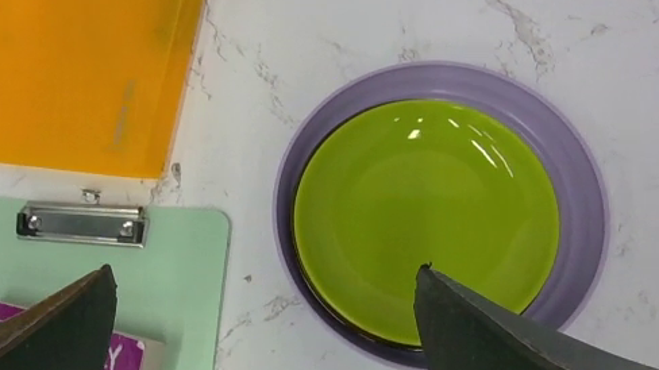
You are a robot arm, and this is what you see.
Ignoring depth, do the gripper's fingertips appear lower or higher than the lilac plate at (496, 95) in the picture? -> lower
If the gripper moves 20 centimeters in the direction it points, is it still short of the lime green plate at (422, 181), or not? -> no
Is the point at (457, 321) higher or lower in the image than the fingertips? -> lower
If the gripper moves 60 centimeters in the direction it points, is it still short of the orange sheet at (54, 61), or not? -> no
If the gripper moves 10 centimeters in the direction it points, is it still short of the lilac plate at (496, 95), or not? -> yes
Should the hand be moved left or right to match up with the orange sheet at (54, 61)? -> left
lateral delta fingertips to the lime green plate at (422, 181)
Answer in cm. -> right: 10.0 centimeters
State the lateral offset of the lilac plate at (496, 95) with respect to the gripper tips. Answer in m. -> right: 0.151 meters
